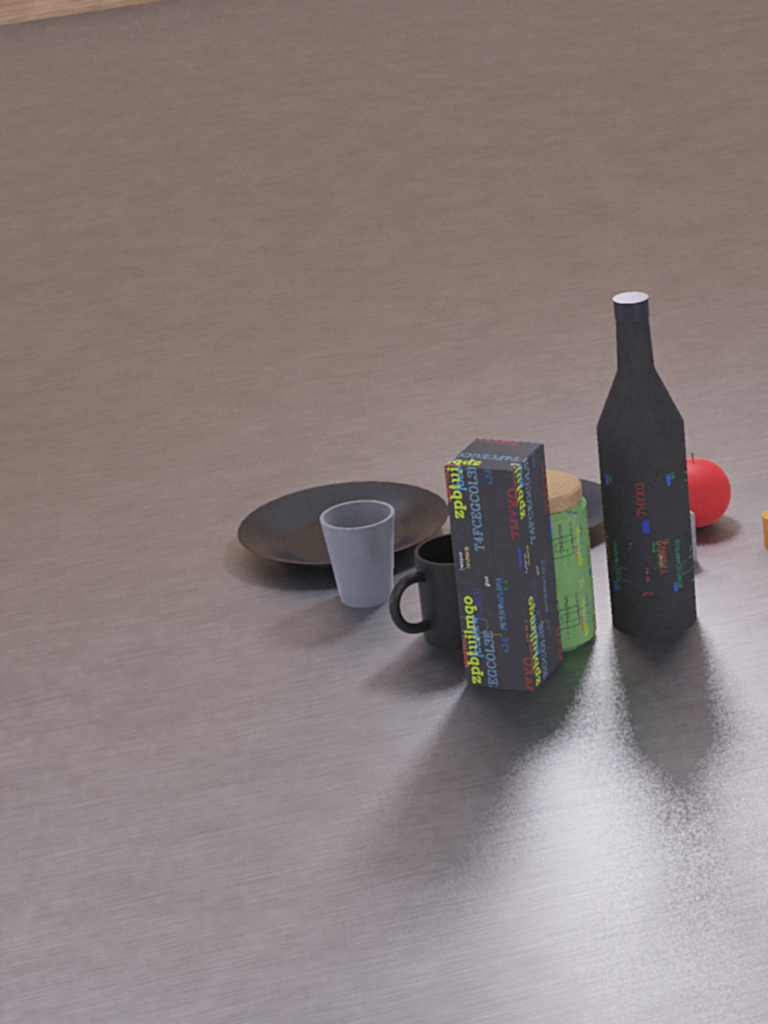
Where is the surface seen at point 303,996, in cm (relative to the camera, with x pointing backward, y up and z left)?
(-176.9, -33.6, 5.6)

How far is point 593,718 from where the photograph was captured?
211.2 centimetres

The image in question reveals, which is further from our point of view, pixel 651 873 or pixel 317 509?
pixel 317 509

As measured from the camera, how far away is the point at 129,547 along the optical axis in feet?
8.437

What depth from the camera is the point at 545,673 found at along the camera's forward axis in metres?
2.189

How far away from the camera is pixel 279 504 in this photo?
8.485 ft

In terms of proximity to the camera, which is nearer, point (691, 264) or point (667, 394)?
point (667, 394)

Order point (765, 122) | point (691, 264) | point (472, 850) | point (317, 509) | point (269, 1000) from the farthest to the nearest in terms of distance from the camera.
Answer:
point (765, 122), point (691, 264), point (317, 509), point (472, 850), point (269, 1000)

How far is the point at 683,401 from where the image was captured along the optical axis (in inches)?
109.98

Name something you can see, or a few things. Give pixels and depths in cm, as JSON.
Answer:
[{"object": "cup", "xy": [361, 550], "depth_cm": 234.2}, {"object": "bottle", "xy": [644, 488], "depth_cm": 219.2}]

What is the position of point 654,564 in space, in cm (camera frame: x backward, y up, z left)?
(-221.9, -4.6, -23.5)

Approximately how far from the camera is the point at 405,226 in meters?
3.571

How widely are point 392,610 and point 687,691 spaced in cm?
27.6

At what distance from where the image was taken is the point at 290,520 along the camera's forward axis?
2569 millimetres

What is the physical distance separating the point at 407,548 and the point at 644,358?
1.346ft

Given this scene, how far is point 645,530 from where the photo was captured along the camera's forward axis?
2207mm

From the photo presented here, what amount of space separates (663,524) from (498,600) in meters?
0.169

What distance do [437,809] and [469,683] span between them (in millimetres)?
218
